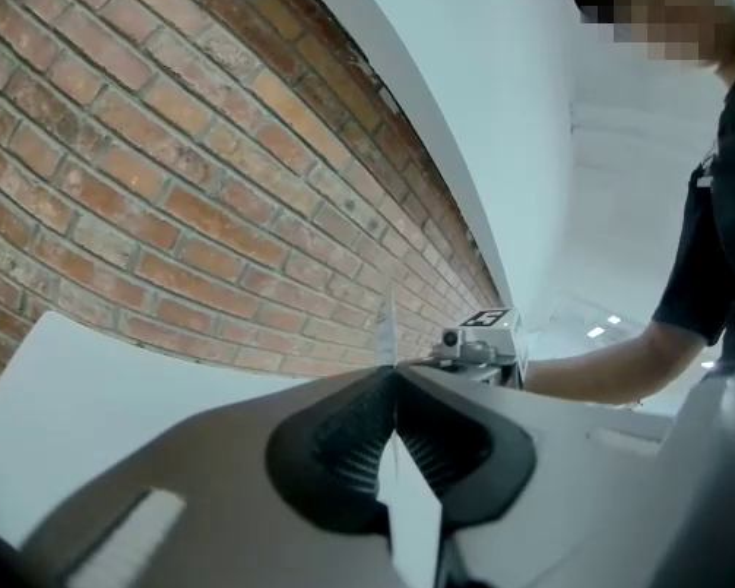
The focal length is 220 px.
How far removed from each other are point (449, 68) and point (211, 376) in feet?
2.503

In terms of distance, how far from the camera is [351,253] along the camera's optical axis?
0.520 metres

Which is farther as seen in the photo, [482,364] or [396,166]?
[396,166]

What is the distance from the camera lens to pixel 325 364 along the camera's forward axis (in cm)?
63.4

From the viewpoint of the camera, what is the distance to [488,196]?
52.7 centimetres

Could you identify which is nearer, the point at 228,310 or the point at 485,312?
the point at 485,312

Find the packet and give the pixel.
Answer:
(387,328)

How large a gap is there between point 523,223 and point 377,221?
0.755 meters

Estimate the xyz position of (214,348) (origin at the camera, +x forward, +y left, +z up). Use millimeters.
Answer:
(415, 315, -119)

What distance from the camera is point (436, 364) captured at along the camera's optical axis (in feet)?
0.738

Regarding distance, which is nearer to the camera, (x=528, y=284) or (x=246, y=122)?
(x=246, y=122)

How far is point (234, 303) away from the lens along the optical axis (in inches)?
15.98

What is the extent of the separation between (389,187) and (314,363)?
50.5 cm

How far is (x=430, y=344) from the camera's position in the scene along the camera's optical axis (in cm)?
100.8

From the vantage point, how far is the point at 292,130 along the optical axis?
320mm

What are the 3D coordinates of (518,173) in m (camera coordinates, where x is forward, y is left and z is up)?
(0.592, -0.527, 0.418)

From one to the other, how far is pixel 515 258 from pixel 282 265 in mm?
1004

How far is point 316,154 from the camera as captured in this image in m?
0.364
